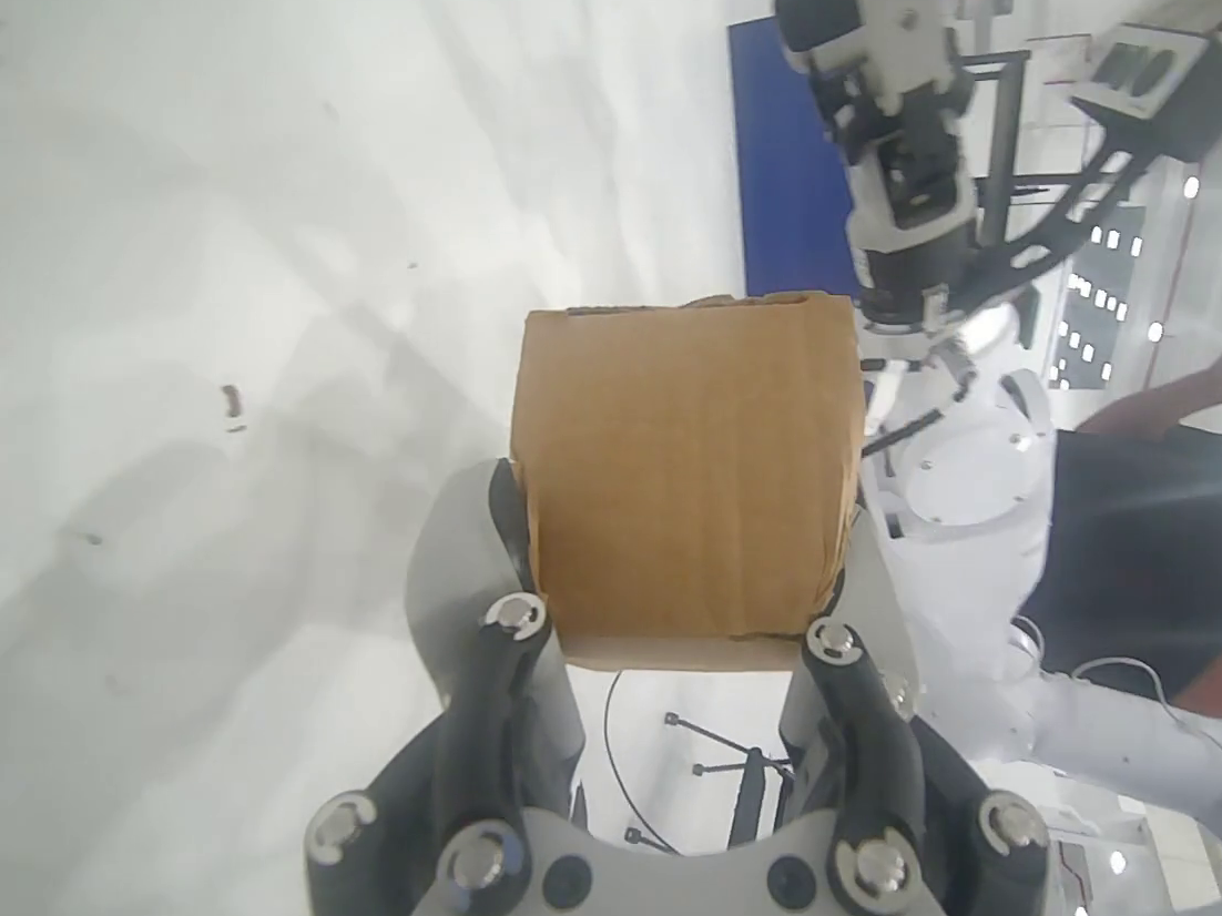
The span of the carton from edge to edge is 7cm.
